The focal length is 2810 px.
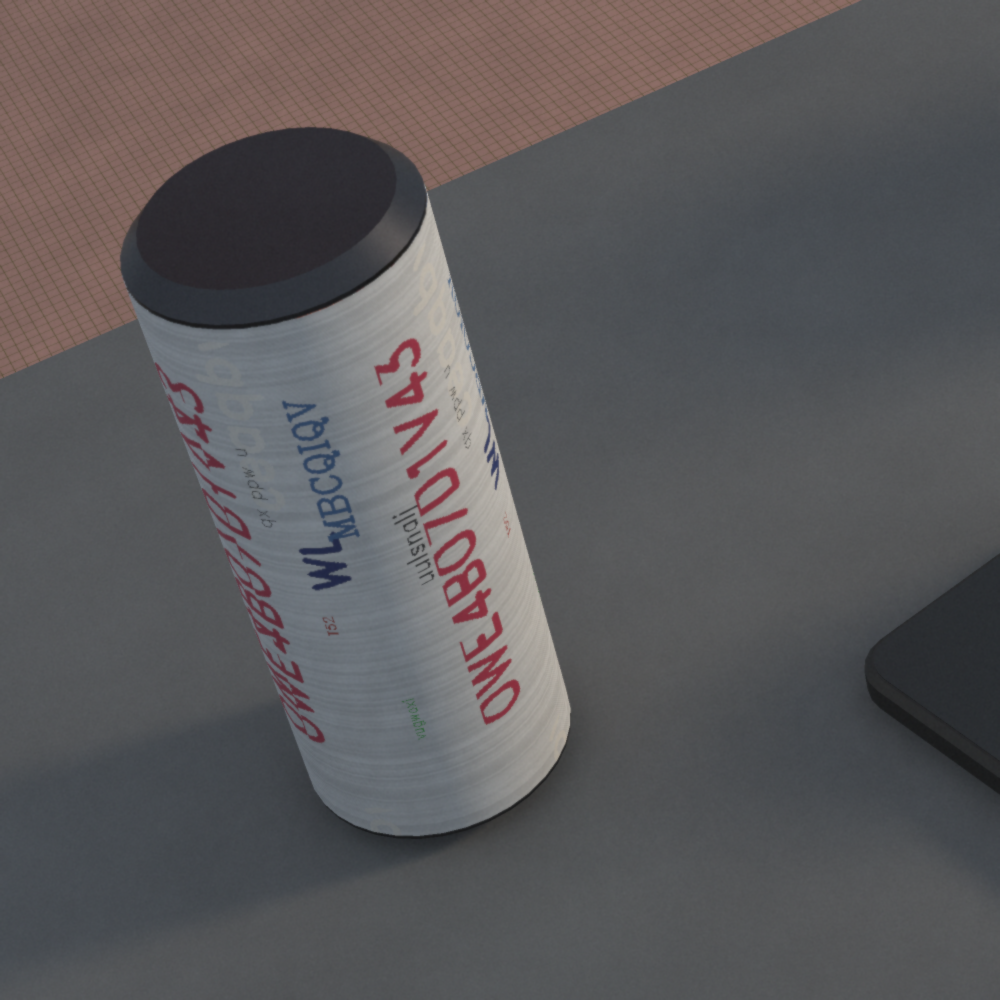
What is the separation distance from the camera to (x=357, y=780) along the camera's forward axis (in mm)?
526

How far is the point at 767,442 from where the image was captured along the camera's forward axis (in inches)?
23.77

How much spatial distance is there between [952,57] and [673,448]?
0.499ft

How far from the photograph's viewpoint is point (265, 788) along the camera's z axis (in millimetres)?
558

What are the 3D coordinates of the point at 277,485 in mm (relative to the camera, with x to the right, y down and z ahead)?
(-38, -2, 476)

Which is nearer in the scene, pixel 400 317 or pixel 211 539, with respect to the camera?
pixel 400 317

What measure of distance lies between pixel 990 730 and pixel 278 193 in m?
0.165

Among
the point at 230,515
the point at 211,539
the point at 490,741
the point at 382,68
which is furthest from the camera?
the point at 382,68

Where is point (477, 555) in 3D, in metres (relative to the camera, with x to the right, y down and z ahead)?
(-0.004, 0.010, 0.499)

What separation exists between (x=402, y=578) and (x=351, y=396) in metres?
0.041

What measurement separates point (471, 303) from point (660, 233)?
0.048m

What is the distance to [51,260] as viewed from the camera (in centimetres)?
239.8

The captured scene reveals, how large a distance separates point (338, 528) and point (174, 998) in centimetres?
10.2

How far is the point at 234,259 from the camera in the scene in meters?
0.459

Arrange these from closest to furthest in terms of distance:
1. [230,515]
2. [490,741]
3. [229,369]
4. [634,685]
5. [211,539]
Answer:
[229,369] < [230,515] < [490,741] < [634,685] < [211,539]

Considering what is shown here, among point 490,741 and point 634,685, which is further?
point 634,685

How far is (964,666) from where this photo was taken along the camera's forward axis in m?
0.531

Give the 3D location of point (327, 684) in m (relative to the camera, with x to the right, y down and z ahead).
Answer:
(-0.031, 0.033, 0.509)

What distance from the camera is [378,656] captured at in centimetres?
50.1

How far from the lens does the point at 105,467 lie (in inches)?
25.44

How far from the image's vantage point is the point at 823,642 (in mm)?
555

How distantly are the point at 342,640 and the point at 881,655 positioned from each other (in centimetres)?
10.8

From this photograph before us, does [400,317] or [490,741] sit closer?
[400,317]
